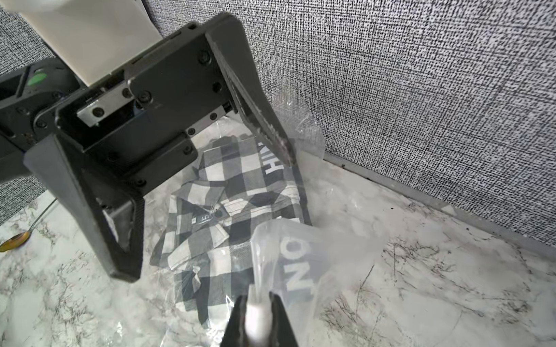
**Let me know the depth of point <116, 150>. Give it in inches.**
About 5.0 inches

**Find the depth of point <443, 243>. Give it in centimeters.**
About 38.3 centimeters

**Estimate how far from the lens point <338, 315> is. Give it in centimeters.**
About 33.6 centimeters

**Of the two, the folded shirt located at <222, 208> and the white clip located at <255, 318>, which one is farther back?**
The folded shirt

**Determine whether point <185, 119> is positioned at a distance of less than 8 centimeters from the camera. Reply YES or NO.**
NO

